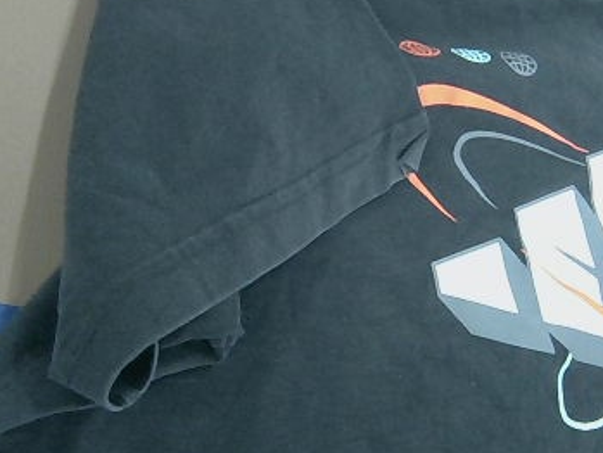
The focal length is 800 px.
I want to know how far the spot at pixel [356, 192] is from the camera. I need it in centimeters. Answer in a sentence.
The distance between the lens and the spot at pixel [356, 192] is 31.8 cm.
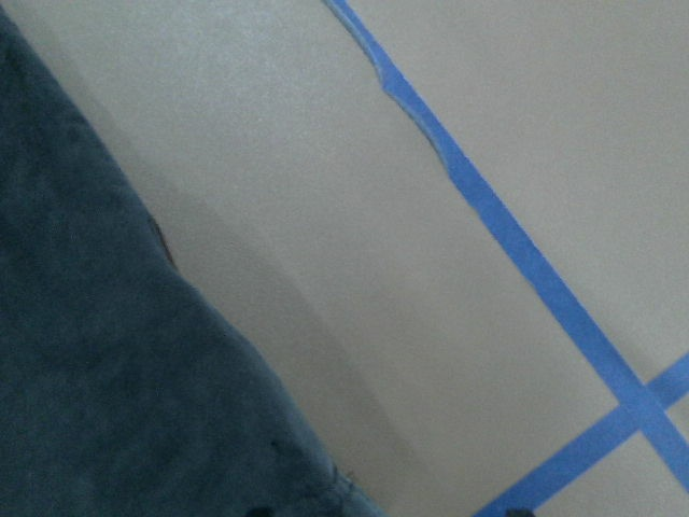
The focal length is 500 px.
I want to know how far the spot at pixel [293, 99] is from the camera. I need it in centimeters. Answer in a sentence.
The distance between the lens and the spot at pixel [293, 99] is 18.7 cm.
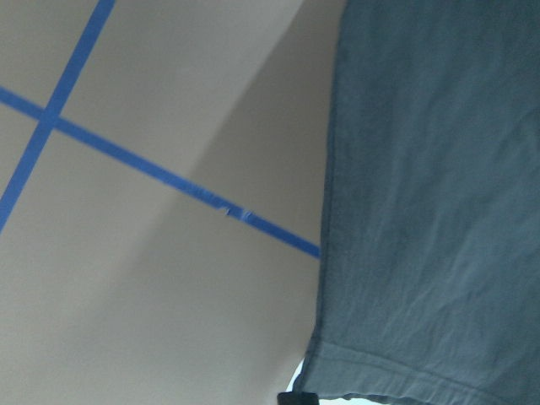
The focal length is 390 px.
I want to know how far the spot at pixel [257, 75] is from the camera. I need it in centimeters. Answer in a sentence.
The distance between the lens and the spot at pixel [257, 75] is 30.3 cm.
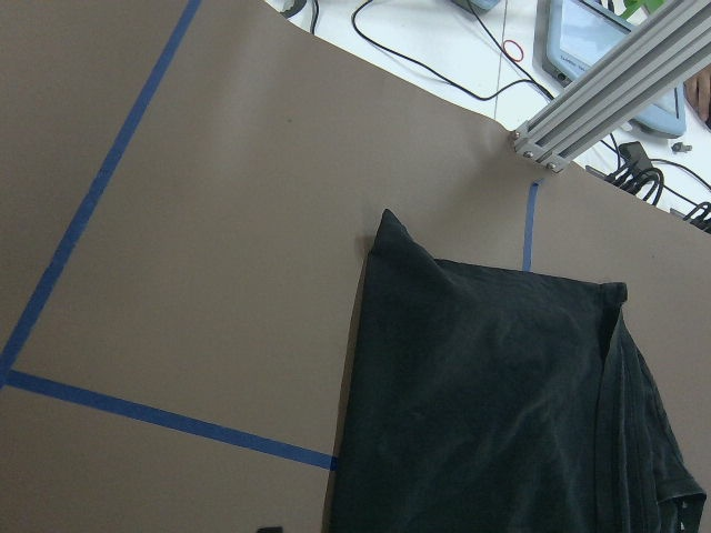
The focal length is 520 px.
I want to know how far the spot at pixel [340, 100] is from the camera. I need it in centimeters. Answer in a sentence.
The distance between the lens and the spot at pixel [340, 100] is 51.8 cm.
